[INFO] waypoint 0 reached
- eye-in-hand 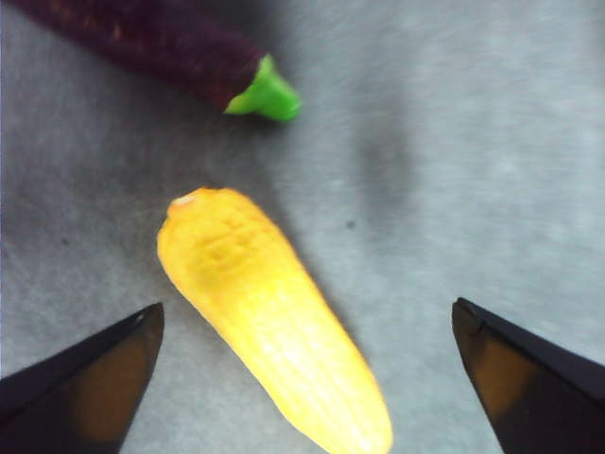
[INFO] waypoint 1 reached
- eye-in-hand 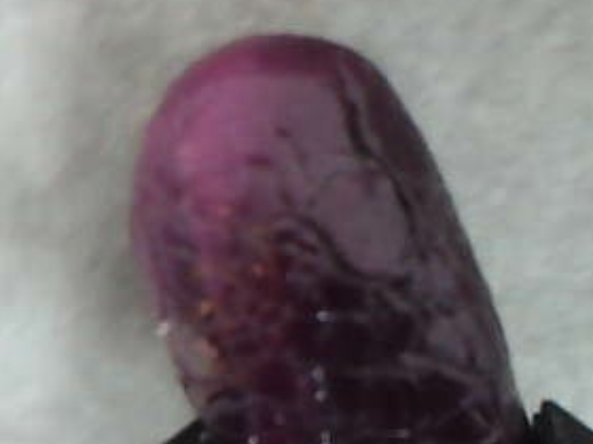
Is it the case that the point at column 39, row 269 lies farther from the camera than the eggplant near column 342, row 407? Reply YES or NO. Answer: YES.
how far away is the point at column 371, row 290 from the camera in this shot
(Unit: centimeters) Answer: 10.6
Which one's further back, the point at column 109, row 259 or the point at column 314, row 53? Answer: point at column 109, row 259
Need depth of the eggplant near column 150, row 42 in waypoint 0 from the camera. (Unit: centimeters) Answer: 15.4
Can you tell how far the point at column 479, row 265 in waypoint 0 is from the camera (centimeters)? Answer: 23.1
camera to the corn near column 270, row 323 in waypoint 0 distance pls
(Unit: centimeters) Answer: 15.3
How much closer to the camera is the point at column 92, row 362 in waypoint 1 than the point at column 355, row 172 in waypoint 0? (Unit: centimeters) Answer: 5.2
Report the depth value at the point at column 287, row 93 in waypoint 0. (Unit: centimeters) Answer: 18.7
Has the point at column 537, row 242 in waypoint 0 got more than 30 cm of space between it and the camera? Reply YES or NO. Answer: NO.
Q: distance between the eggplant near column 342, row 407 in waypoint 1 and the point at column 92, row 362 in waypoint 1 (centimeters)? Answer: 6.1
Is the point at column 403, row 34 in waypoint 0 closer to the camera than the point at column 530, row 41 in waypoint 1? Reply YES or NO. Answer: NO.
